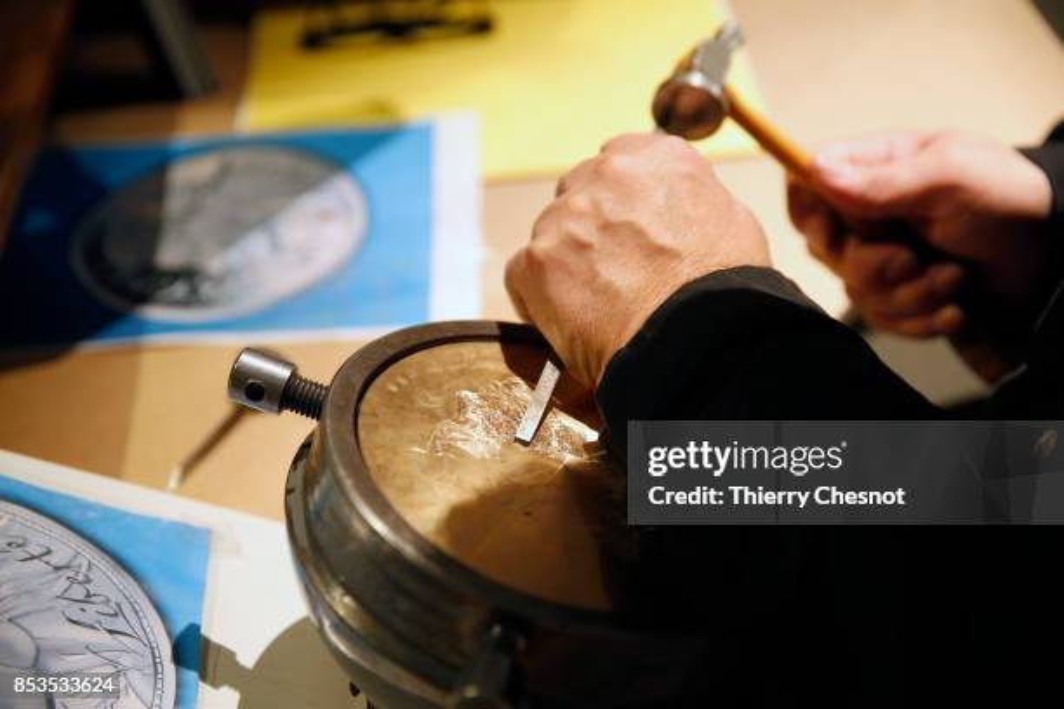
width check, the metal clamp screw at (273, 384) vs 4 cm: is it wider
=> nope
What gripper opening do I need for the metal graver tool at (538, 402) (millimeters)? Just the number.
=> 8
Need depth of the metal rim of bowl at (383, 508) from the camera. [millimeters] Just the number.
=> 601
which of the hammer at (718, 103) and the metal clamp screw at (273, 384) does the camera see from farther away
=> hammer
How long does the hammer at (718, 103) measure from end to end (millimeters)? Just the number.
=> 262
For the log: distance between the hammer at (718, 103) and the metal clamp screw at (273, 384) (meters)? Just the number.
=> 0.329
